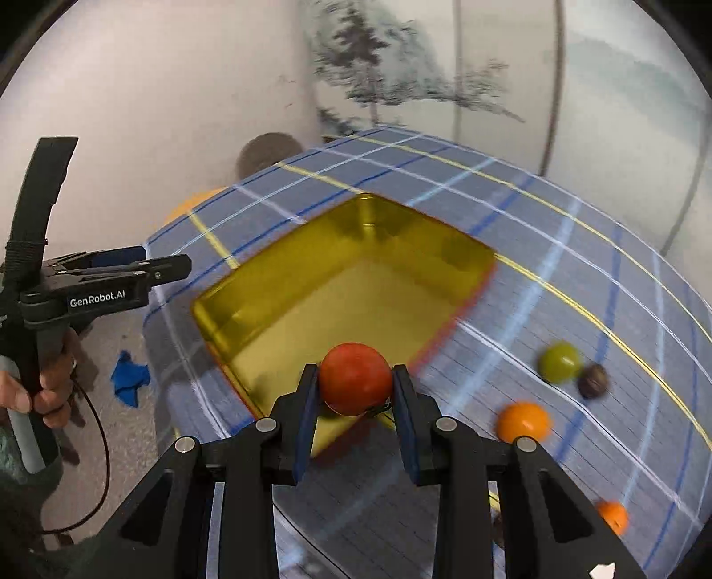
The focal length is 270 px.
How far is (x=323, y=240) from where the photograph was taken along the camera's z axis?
0.302 metres

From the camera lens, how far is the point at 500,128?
0.732 meters

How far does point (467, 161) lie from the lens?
472 mm

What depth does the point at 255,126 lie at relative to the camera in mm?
1349

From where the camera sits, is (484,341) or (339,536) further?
(484,341)

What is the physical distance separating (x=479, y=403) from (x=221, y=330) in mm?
245

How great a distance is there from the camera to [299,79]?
130.8 centimetres

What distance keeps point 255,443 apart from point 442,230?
0.827ft

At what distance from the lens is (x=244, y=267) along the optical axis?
0.242 meters

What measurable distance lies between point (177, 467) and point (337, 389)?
0.216 feet

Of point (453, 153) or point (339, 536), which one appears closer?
point (339, 536)

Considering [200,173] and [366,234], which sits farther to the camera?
[200,173]

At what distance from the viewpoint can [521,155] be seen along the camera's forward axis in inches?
27.73

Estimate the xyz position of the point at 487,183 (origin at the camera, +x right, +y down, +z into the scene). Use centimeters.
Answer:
(23.5, -20.8, 40.6)

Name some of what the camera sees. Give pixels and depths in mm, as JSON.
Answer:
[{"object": "red tomato", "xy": [355, 379], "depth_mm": 102}, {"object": "olive-green fruit", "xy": [560, 362], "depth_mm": 168}, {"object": "tin", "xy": [249, 290], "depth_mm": 262}]

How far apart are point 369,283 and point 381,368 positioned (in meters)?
0.176

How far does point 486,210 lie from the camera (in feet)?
1.147

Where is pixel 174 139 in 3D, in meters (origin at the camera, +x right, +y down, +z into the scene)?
(-0.994, -0.903, 1.079)
